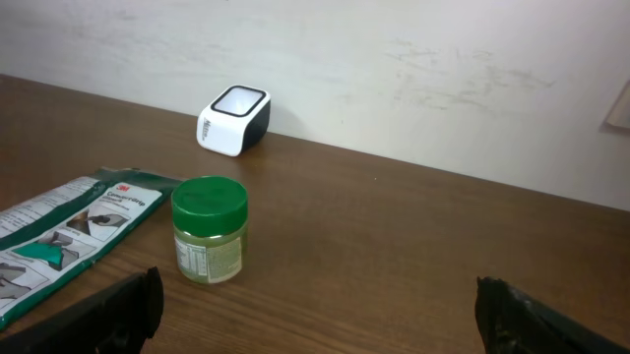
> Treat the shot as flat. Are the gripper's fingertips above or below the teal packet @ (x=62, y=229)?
Below.
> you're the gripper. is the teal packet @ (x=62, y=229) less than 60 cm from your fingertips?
Yes.
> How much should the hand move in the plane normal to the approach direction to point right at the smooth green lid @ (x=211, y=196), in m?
0.091 m left and 0.063 m down.
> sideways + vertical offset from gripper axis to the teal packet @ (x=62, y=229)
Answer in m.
0.250 m left and 0.108 m down.
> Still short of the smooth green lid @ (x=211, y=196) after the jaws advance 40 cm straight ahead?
No.
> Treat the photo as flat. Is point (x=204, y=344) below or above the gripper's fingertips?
Below.
